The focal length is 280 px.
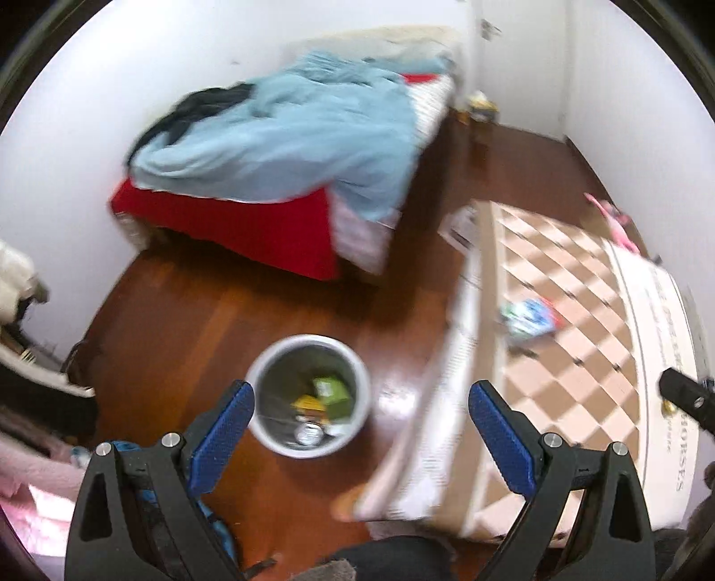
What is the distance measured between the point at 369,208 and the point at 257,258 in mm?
525

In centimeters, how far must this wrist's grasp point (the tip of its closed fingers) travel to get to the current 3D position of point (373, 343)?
70.3

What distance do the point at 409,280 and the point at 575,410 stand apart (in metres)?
0.736

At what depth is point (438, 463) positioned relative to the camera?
9.92 inches

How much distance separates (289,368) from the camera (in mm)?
592

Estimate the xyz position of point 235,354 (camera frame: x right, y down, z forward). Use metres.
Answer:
(-0.425, 0.174, 0.857)

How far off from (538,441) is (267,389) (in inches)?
22.41

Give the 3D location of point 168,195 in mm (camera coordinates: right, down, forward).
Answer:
(-758, -425, 829)

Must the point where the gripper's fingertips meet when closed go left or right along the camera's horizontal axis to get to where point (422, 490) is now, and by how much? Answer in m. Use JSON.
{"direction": "right", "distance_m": 0.066}

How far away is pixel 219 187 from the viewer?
0.678 meters

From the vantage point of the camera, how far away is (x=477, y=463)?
0.798 ft

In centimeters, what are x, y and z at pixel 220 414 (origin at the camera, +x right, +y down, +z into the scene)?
(-5.0, 4.0, 8.3)

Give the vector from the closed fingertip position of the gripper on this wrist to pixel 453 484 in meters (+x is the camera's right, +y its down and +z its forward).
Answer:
(0.099, 0.158, 0.104)

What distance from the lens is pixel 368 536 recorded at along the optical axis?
0.506 metres

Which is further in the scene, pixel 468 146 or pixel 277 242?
pixel 468 146

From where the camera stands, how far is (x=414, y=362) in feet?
2.533

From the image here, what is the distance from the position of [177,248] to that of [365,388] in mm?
1380

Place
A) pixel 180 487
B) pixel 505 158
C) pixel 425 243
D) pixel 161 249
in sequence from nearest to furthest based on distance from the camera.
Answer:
pixel 180 487, pixel 425 243, pixel 161 249, pixel 505 158

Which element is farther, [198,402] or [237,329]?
[237,329]

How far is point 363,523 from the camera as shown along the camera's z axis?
52.9 centimetres

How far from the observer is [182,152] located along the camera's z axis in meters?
0.685

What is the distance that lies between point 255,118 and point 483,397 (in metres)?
1.226

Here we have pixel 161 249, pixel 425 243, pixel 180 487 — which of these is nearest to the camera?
pixel 180 487

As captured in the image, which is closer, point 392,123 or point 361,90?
point 392,123

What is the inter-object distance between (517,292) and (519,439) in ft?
1.147

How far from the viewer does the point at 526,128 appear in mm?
1785

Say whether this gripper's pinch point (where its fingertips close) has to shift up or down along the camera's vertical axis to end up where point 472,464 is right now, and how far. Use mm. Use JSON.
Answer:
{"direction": "down", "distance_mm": 140}
